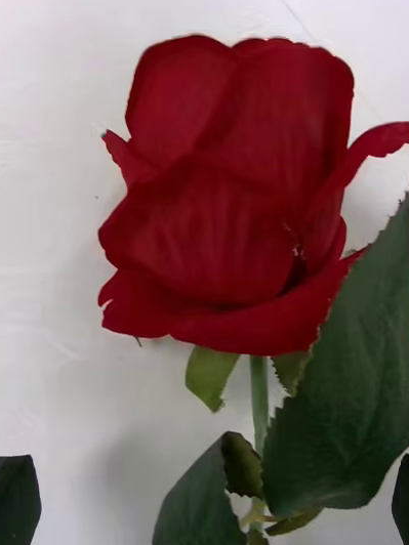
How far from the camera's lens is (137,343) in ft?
0.467

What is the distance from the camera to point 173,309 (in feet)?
0.344

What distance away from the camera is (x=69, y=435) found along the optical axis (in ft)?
0.450

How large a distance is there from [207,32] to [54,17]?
0.059m

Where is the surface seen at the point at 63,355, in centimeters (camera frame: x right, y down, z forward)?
(-4.9, 2.9, 14.0)

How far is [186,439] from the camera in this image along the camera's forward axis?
0.140 metres

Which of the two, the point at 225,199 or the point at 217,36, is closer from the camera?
the point at 225,199

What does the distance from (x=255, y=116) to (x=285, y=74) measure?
0.011 metres

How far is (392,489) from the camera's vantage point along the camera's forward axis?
141mm

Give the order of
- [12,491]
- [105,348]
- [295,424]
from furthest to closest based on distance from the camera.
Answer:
[105,348], [12,491], [295,424]

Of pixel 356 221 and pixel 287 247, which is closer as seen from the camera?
pixel 287 247

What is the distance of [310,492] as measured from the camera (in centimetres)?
7.6

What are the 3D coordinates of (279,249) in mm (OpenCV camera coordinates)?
(17, -5, 92)

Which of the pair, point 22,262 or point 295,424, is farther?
point 22,262

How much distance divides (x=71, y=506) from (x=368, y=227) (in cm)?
14.5

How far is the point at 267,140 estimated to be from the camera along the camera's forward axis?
84 mm

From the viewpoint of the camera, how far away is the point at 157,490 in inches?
5.39

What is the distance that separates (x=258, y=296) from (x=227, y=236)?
16mm

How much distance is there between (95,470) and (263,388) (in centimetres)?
6.3

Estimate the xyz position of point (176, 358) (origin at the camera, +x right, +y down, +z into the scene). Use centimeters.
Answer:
(-1.0, 3.0, 14.3)

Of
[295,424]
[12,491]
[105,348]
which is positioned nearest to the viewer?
[295,424]

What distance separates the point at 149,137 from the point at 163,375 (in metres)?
0.084

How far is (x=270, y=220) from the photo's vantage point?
0.292ft
